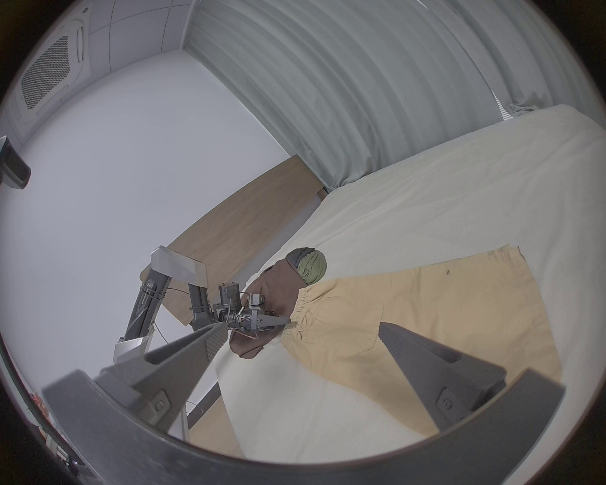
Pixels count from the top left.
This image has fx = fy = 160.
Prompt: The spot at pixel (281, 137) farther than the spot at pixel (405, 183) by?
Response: 684 millimeters

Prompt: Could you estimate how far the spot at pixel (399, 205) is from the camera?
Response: 524 millimeters

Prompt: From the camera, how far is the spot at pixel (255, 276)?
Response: 941 millimeters

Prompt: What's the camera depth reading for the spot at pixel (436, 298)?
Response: 205 millimeters

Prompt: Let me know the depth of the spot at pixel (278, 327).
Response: 440 millimeters

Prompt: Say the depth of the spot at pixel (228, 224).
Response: 985 millimeters

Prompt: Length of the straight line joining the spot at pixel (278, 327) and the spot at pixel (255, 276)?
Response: 545 millimeters

